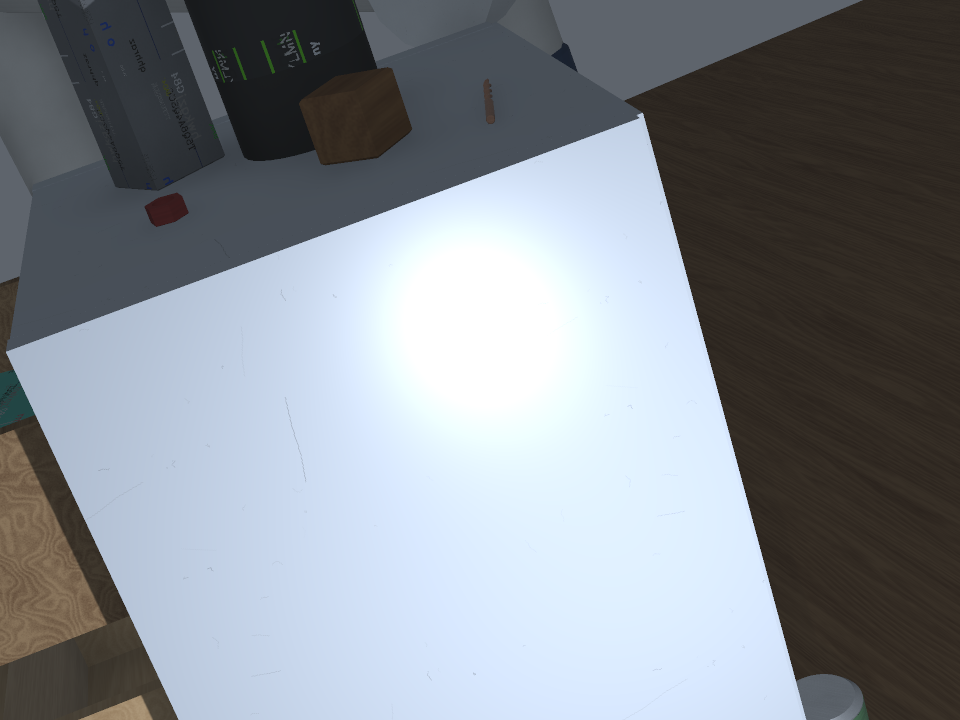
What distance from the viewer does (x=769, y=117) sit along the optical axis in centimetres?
512.9

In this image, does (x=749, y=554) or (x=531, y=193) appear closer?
(x=531, y=193)

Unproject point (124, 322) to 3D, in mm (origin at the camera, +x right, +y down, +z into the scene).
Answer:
(-138, -15, 610)

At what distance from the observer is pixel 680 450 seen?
68.4cm

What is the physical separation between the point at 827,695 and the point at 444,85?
439mm

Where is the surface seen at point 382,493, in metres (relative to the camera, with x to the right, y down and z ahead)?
(-0.041, 0.056, 0.659)

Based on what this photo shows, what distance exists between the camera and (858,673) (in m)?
2.521

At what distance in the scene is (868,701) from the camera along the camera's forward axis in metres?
2.454

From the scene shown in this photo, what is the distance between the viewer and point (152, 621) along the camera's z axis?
65.6cm

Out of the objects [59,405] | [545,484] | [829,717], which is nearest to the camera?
[59,405]

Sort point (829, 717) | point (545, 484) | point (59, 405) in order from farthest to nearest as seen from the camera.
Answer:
point (829, 717) > point (545, 484) > point (59, 405)

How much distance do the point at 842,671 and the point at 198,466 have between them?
2.076 m

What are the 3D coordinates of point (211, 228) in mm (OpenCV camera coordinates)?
(-115, -56, 672)

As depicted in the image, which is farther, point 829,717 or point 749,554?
point 829,717

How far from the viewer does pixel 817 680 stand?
3.150 ft

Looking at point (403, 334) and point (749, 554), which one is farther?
point (749, 554)

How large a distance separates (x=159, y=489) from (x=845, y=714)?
477mm

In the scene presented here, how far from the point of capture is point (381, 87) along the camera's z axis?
0.695 meters

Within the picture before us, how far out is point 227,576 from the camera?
25.84 inches

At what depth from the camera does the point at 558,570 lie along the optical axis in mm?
691

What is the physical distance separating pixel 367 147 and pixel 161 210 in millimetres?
96

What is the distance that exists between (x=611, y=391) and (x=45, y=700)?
343 mm

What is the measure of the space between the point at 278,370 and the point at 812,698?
1.533 feet
